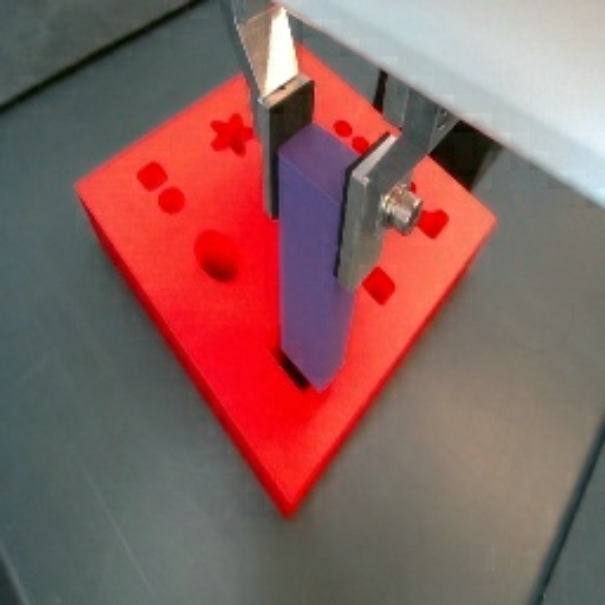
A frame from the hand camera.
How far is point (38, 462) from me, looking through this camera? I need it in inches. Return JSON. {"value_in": 9.3}
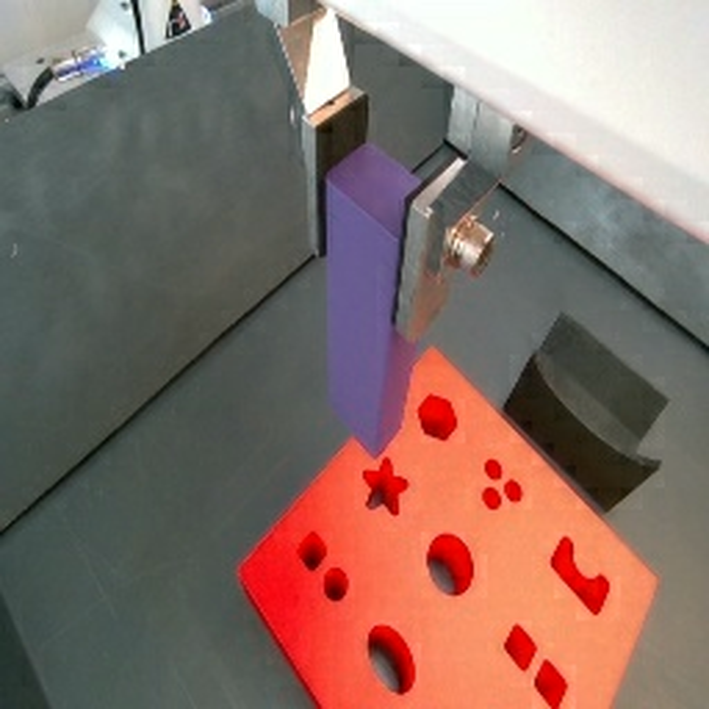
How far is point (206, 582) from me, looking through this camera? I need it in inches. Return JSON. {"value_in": 13.8}
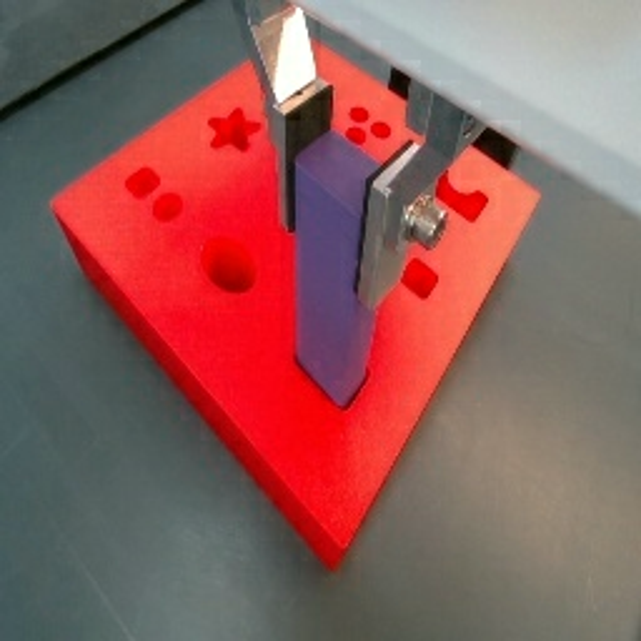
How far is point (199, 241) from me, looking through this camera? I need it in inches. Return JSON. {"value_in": 9.0}
